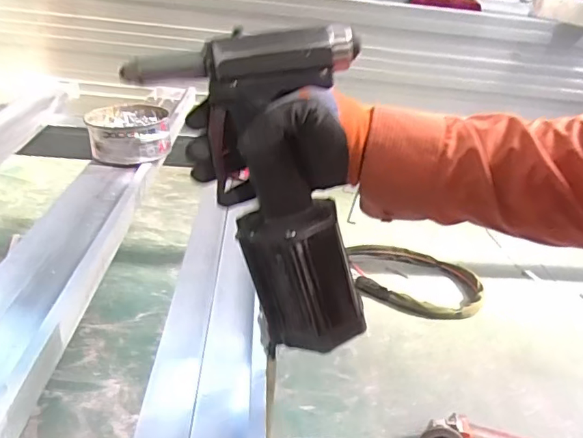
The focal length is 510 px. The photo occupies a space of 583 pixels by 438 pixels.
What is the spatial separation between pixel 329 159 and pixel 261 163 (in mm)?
58

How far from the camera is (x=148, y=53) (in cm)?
258.9

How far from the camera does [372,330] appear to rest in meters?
1.586

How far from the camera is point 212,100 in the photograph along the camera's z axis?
0.392 m

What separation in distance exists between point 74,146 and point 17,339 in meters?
0.954

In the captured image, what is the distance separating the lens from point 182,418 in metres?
0.487

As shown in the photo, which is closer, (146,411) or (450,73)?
(146,411)

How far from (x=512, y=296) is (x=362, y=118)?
174.7 centimetres

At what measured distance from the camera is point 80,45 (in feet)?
8.468

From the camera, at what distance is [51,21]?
2.538m

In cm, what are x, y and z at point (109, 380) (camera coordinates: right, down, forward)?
(-46.4, 41.0, 128.6)

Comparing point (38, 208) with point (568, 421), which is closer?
point (568, 421)

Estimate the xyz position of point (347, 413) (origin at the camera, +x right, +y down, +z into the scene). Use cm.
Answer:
(14.4, 50.0, 130.3)

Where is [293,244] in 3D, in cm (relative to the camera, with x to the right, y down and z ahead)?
(0.2, 2.1, 42.2)

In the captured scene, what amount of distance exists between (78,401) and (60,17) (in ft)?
6.709

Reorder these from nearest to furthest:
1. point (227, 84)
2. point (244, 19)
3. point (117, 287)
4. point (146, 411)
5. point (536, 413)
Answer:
1. point (227, 84)
2. point (146, 411)
3. point (536, 413)
4. point (117, 287)
5. point (244, 19)

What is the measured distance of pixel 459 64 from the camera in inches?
99.56

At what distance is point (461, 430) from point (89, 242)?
0.939 metres

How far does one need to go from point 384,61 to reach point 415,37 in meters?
0.176

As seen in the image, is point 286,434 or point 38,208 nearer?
point 286,434

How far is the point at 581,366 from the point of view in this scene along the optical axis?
1684 millimetres

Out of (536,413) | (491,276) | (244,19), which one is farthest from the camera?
(244,19)

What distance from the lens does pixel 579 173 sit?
1.226 ft
